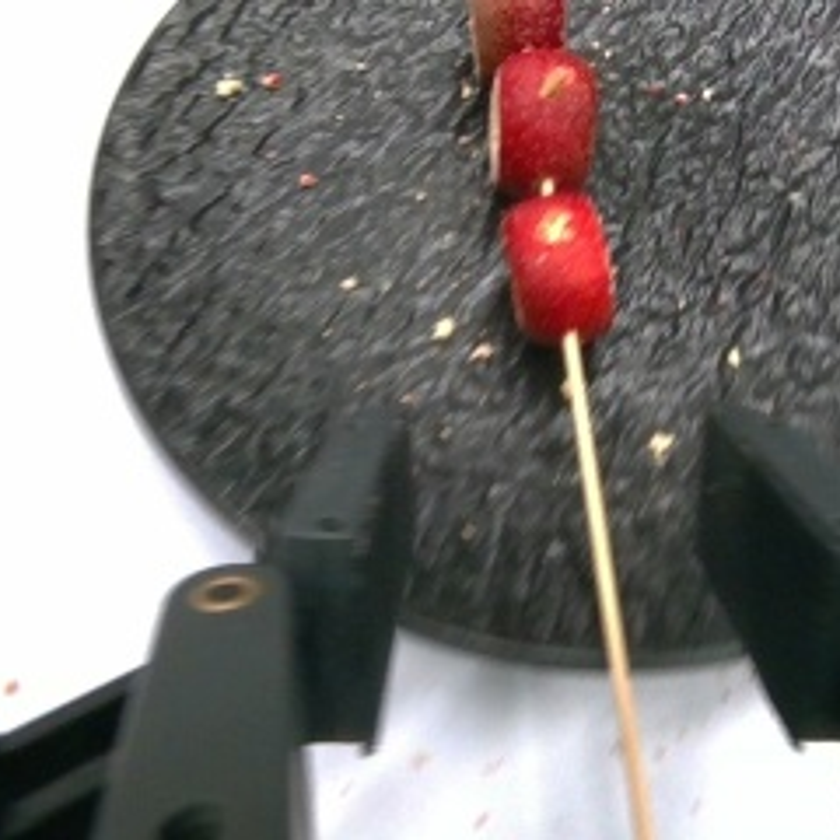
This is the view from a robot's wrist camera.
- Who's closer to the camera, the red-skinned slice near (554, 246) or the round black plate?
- the red-skinned slice
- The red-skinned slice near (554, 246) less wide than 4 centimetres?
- yep
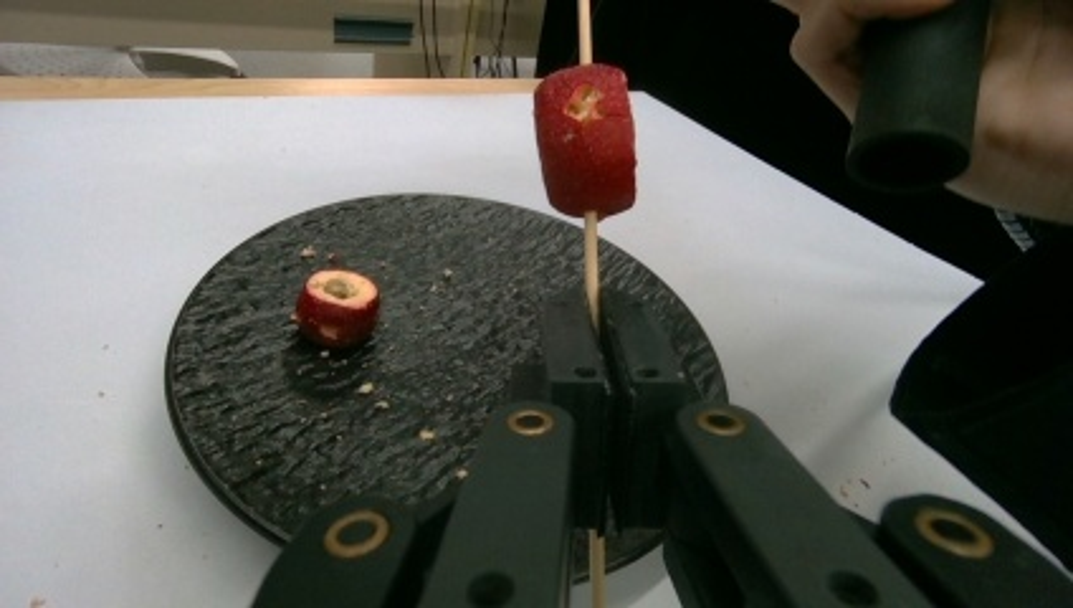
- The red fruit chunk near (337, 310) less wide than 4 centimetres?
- yep
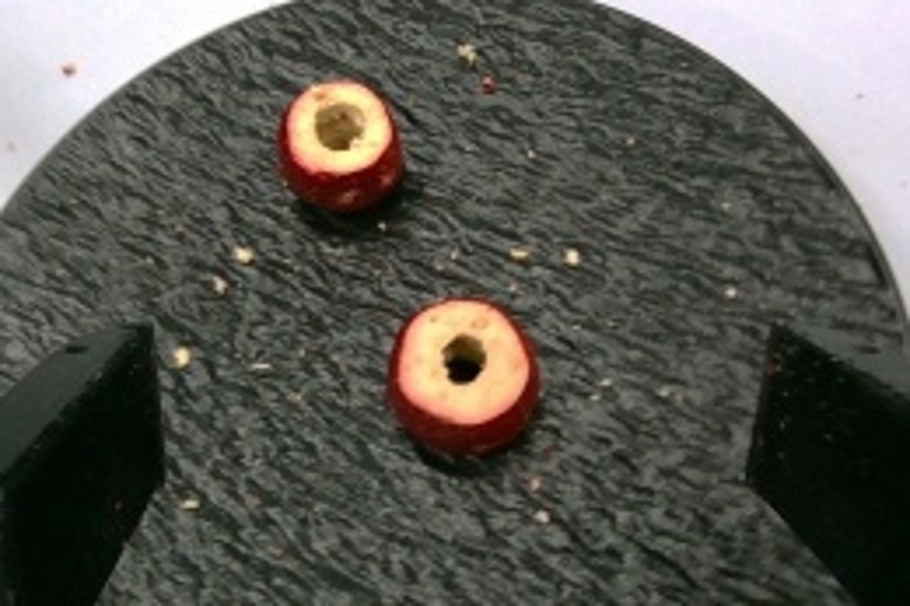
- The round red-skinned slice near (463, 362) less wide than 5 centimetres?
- yep
